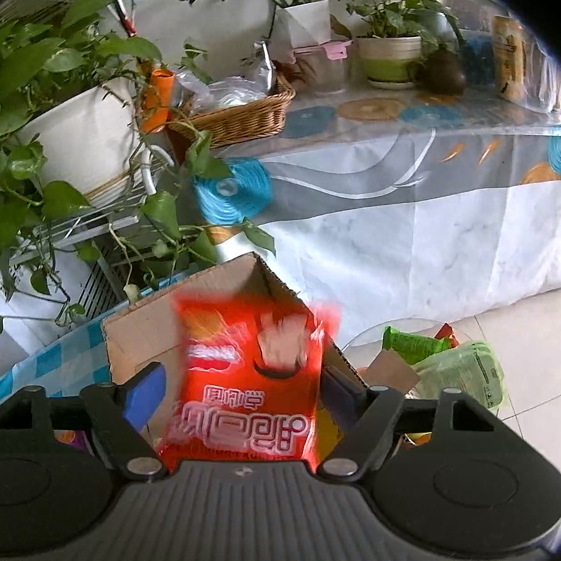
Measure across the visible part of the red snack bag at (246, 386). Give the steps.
Real span ≈ 4.9 cm
Edges: (182, 379), (318, 395)
Span in the image = √((318 - 182)² + (395 - 379)²) = 137 px
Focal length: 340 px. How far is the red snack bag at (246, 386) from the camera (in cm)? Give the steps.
Depth = focal length · real span / span in the image = 340 · 4.9 / 137 = 12.2 cm
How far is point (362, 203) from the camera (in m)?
0.445
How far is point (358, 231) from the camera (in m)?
0.477
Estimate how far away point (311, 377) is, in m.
0.118
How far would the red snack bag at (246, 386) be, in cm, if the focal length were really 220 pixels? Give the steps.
Depth = focal length · real span / span in the image = 220 · 4.9 / 137 = 7.9 cm
